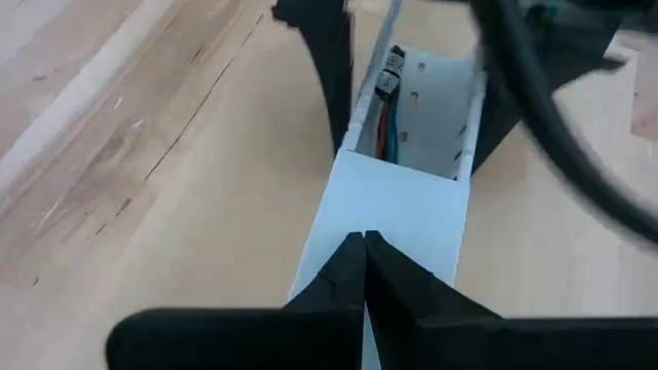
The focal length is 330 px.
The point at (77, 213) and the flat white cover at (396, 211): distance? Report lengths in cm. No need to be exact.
roughly 14 cm
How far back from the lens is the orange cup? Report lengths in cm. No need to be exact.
I can't spot any orange cup.
